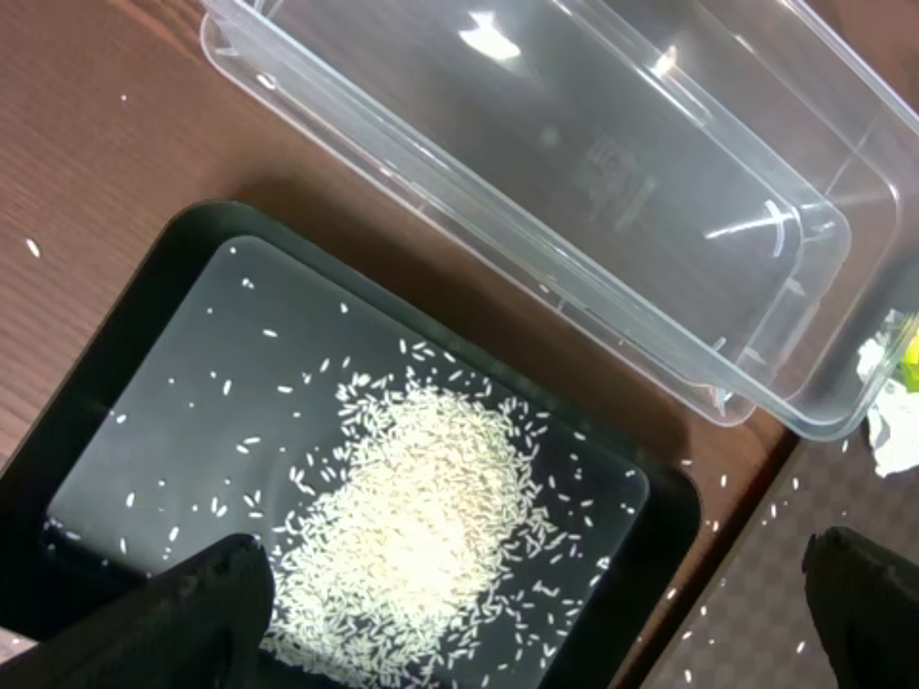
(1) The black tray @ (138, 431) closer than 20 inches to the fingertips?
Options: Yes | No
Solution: Yes
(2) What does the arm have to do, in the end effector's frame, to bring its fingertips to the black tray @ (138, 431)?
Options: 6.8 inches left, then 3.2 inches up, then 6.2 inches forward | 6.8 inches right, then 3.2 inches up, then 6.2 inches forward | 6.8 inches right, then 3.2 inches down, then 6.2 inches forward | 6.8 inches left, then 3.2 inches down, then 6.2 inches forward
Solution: 6.8 inches left, then 3.2 inches down, then 6.2 inches forward
